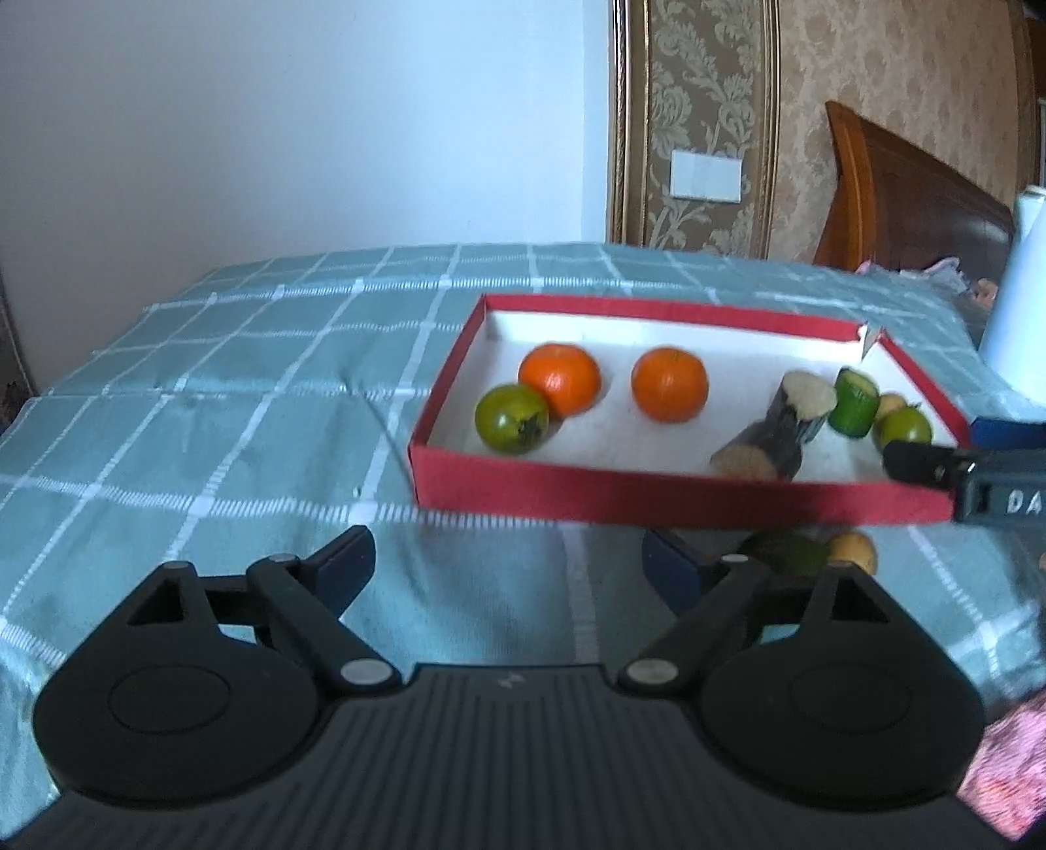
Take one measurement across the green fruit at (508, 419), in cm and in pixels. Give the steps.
True size ≈ 3.5 cm
Edge pixels: (474, 419), (549, 419)
Size in the image = 549 - 474 = 75 px
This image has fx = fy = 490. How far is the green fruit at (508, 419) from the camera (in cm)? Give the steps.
Distance from the camera = focal length * true size / size in the image = 490 * 3.5 / 75 = 22.9 cm
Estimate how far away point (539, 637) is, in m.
0.156
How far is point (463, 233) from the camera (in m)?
0.853
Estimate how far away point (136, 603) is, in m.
0.068
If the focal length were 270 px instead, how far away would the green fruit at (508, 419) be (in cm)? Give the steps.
Distance from the camera = focal length * true size / size in the image = 270 * 3.5 / 75 = 12.6 cm
